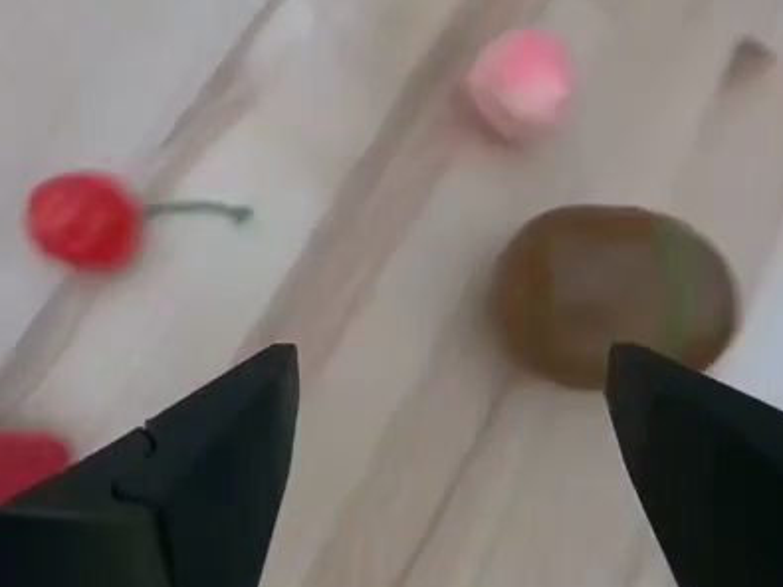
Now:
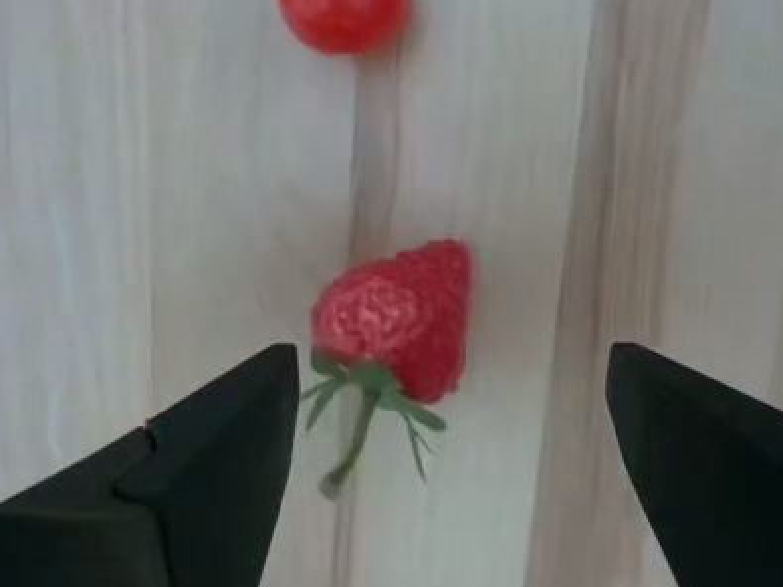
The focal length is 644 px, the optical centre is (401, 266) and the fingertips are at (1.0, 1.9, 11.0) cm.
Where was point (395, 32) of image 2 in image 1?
[110, 265]
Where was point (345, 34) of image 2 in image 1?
[65, 251]
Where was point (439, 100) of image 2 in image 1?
[119, 324]
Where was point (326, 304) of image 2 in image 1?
out of view
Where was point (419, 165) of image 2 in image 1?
[76, 364]
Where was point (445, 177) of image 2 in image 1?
[96, 378]
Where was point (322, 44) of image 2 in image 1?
[43, 248]
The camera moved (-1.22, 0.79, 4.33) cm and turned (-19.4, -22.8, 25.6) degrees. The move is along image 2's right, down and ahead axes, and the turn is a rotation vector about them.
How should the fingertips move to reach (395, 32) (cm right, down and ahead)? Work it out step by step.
In image 1: (110, 265)
Lens distortion: small
With the camera's turn undone = (110, 265) rotated by (19.4, 22.8, -25.6) degrees = (353, 120)
Parallax in y = 120 - 32 = 88 px
Pixels from centre = 120 - 266 = -146 px
Depth = (focal length * move down - pixels from centre * move ahead) / parallax = (644 * 0.79 - (-146) * 4.33) / 88 = (508.76 - (-632.18)) / 88 = 1140.94 / 88 = 13.0 cm
Right of the camera = (x - centre x) * depth / focal length = (395 - 401) * 13.0 / 644 = -0.1 cm
Down from the camera = (y - centre y) * depth / focal length = (32 - 266) * 13.0 / 644 = -4.7 cm
Offset = (right, down, depth) - fingertips = (-0.1, -4.7, 13.0) - (1.0, 1.9, 11.0) = (-1.1, -6.6, 2.0) cm
Between the fingers? no
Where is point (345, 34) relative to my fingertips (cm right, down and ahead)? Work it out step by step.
In image 1: (65, 251)
Lens distortion: small
With the camera's turn undone = (65, 251) rotated by (19.4, 22.8, -25.6) degrees = (314, 127)
Parallax in y = 127 - 34 = 93 px
Pixels from centre = 127 - 266 = -139 px
Depth = (focal length * move down - pixels from centre * move ahead) / parallax = (644 * 0.79 - (-139) * 4.33) / 93 = (508.76 - (-601.87)) / 93 = 1110.63 / 93 = 11.9 cm
Right of the camera = (x - centre x) * depth / focal length = (345 - 401) * 11.9 / 644 = -1.0 cm
Down from the camera = (y - centre y) * depth / focal length = (34 - 266) * 11.9 / 644 = -4.3 cm
Offset = (right, down, depth) - fingertips = (-1.0, -4.3, 11.9) - (1.0, 1.9, 11.0) = (-2.0, -6.2, 0.9) cm
Between the fingers? no
